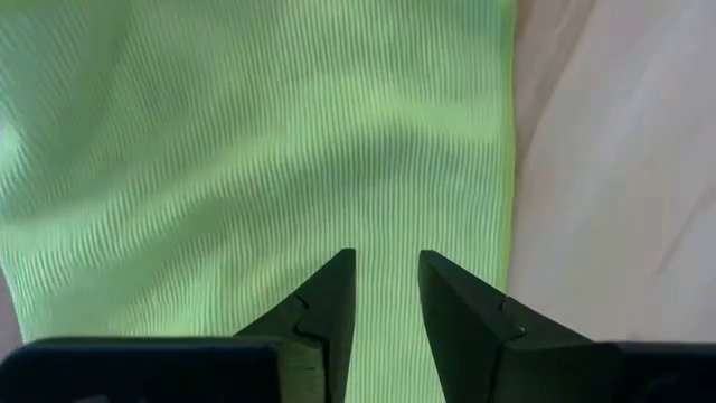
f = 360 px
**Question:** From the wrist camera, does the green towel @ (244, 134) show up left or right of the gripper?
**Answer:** left

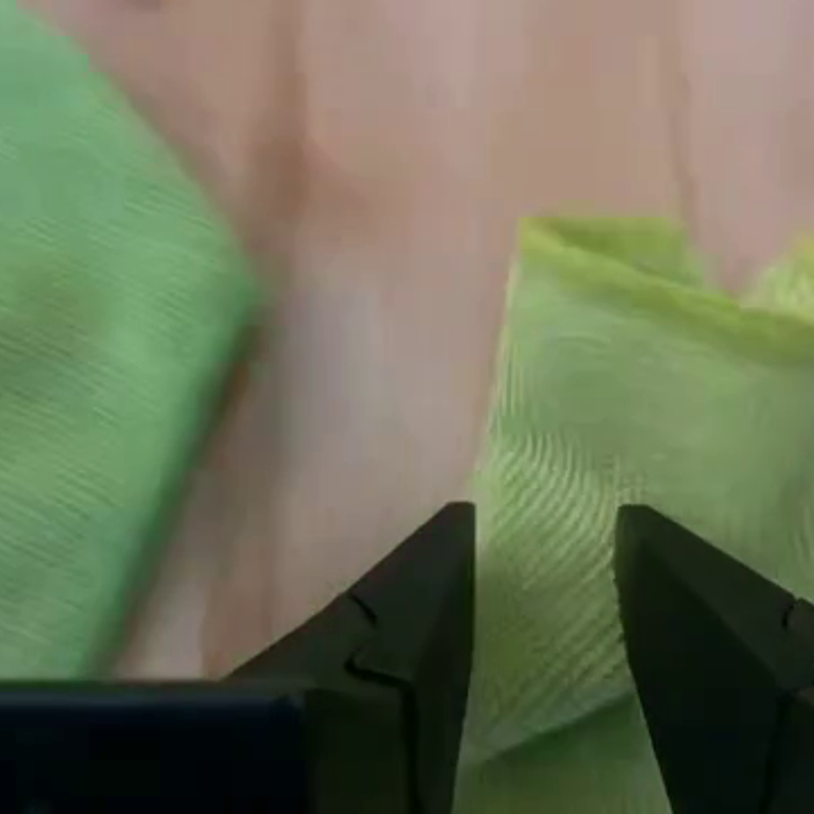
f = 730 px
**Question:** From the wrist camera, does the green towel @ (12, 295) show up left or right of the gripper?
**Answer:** left

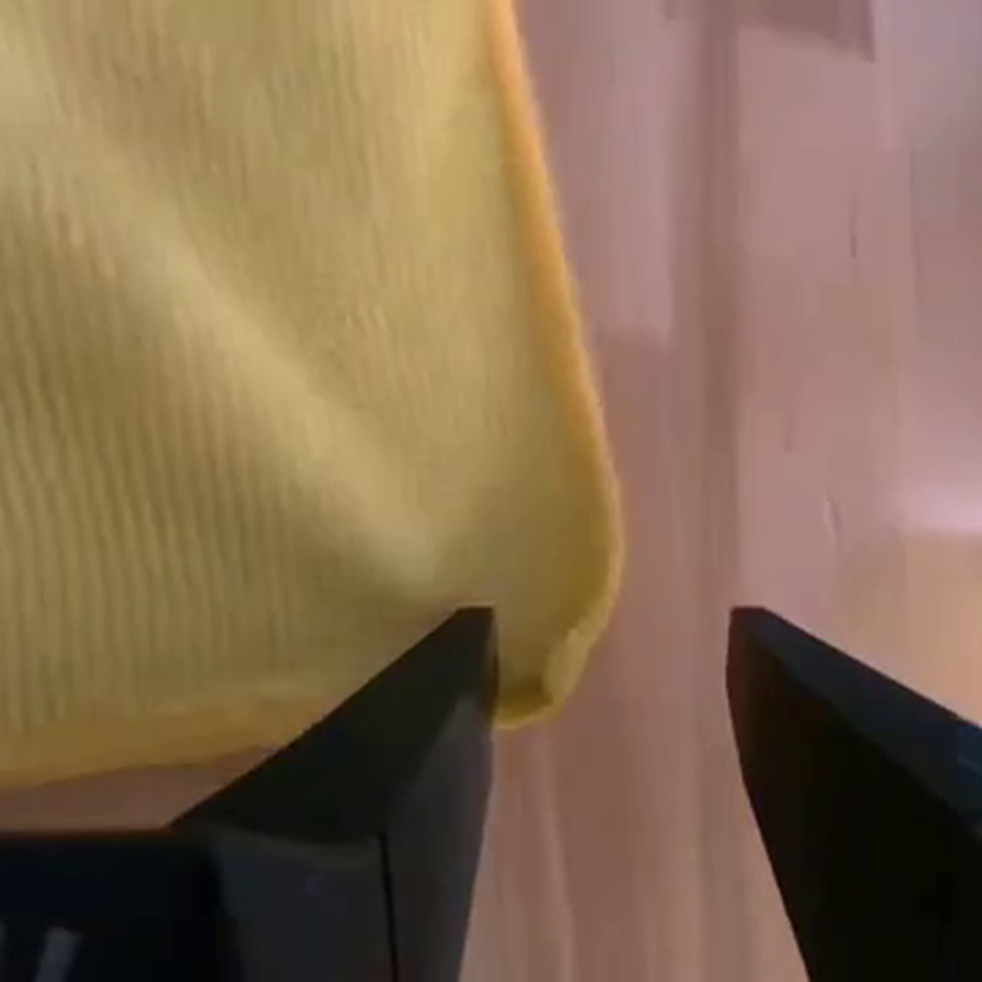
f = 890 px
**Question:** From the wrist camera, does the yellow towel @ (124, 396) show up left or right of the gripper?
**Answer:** left

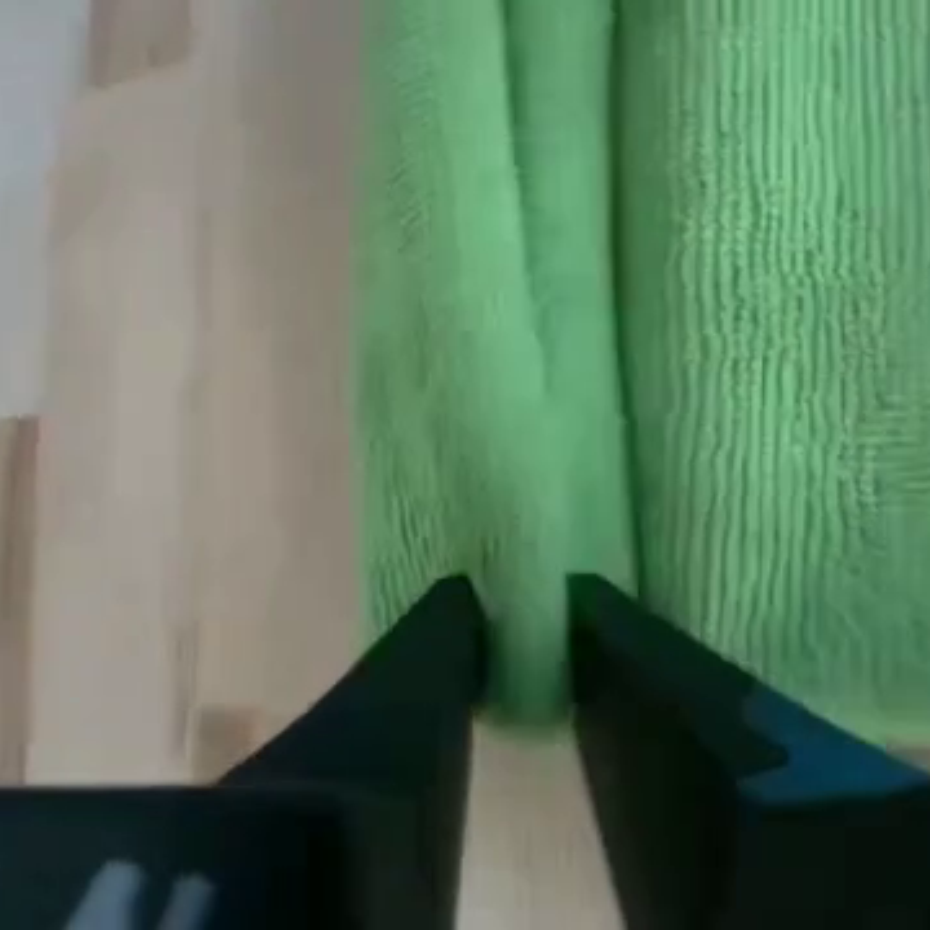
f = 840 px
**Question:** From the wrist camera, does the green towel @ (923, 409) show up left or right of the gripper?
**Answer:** right

